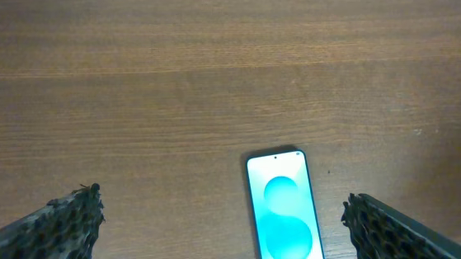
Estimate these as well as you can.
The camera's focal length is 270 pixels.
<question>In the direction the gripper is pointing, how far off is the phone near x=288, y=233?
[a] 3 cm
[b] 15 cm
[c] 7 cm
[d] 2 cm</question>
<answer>[b]</answer>
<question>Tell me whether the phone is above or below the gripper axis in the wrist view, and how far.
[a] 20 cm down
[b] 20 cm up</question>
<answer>[a]</answer>
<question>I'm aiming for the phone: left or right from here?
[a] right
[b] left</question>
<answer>[a]</answer>
